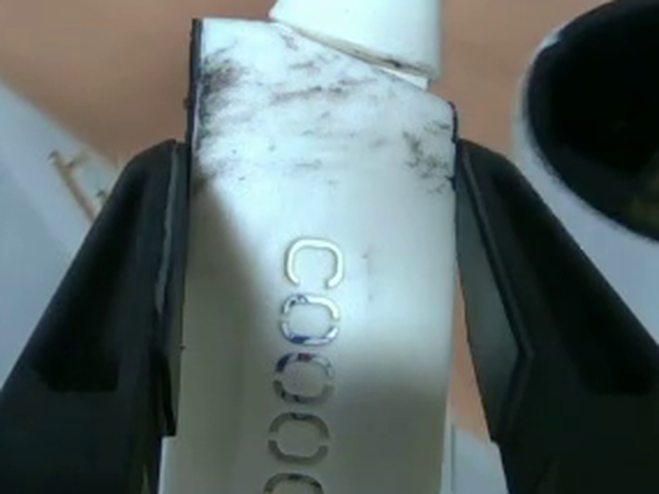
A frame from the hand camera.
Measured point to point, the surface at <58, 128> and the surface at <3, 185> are 57.4cm apart.
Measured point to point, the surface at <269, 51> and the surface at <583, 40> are 22.4cm apart.
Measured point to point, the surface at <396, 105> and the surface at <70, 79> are 60.5cm apart.
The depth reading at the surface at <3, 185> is 114.3cm.
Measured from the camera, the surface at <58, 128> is 64.0cm away.
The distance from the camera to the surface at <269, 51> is 14.6cm.
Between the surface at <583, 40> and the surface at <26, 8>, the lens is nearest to the surface at <583, 40>.
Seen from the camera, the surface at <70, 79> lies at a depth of 67.7cm.
